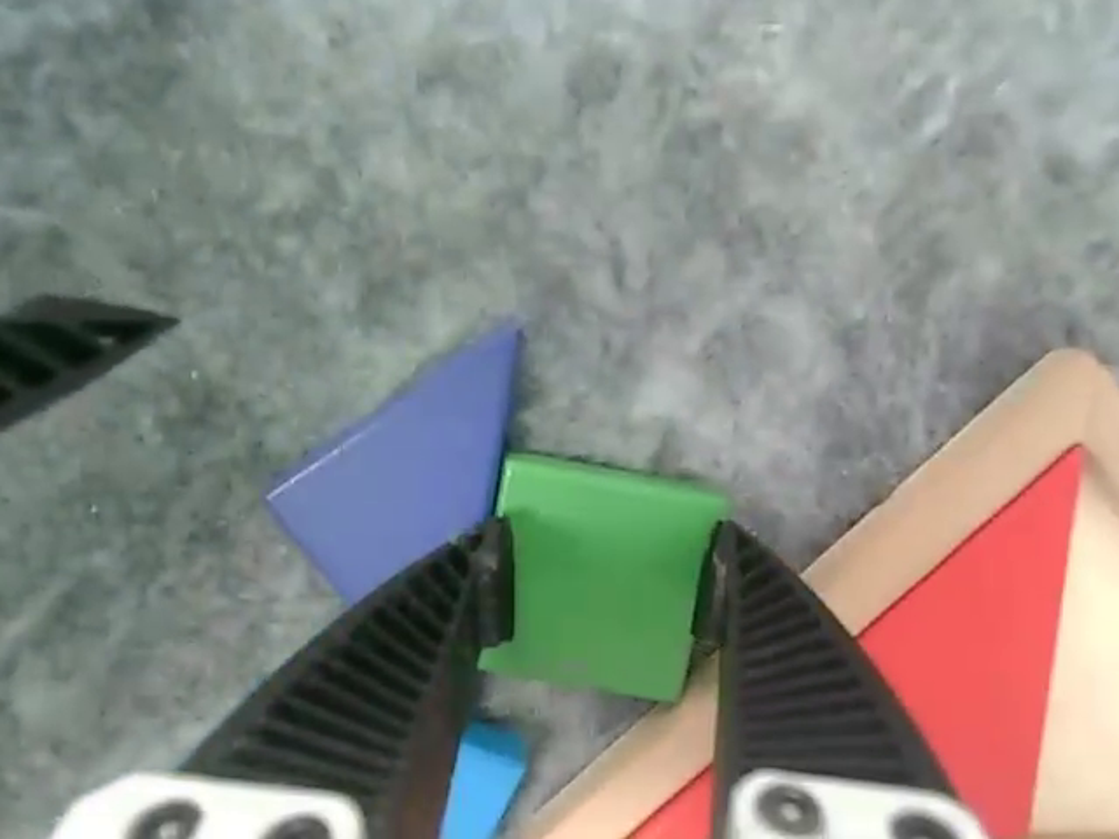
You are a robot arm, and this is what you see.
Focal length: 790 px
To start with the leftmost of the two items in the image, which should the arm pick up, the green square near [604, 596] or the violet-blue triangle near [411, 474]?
The violet-blue triangle.

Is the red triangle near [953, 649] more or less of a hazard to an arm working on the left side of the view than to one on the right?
Less.

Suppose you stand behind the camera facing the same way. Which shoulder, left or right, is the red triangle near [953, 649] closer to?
Right.

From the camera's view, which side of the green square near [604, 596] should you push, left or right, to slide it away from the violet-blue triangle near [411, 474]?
Left.

